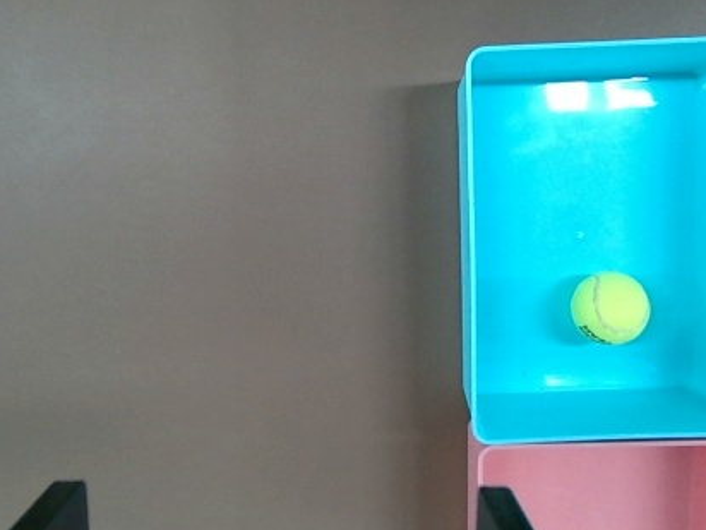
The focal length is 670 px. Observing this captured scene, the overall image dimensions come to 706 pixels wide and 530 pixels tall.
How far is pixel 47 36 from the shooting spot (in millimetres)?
620

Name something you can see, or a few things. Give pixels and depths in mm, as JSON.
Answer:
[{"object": "ball", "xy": [610, 311], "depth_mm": 593}, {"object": "blue bin", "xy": [472, 240], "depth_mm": 549}]

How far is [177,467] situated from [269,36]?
0.435 meters

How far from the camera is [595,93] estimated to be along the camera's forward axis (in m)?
0.631

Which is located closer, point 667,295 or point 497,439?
point 497,439

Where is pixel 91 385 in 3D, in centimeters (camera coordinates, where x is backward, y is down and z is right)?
(-65.8, 12.1, -26.3)

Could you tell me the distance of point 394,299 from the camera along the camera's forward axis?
25.65 inches

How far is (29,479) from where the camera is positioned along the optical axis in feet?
2.194

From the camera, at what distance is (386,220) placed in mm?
643

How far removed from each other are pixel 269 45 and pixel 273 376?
0.320 metres

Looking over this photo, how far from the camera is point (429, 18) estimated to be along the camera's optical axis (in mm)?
622

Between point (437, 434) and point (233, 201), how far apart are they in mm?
307

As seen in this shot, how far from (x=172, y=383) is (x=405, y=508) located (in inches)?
10.53

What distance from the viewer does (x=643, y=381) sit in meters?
0.664

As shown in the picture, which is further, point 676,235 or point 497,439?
point 676,235

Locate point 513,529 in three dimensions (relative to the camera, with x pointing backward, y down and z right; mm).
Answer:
(-128, 51, 31)

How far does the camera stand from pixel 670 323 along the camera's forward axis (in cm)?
65.7
